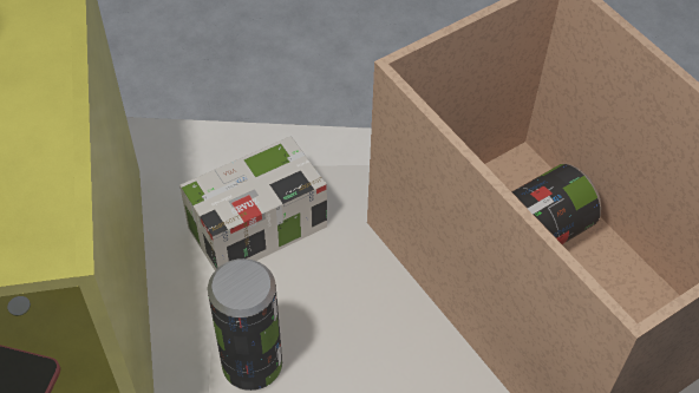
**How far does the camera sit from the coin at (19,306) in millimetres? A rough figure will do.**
915 mm.

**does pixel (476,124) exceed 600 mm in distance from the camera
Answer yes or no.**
Yes.

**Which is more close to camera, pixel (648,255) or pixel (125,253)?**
Pixel (125,253).

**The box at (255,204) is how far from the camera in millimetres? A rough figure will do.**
916 mm.

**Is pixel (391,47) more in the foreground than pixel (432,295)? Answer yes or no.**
No.

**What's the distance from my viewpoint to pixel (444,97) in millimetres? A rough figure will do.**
899 mm.

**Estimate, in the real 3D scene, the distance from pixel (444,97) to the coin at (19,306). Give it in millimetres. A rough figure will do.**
421 mm.

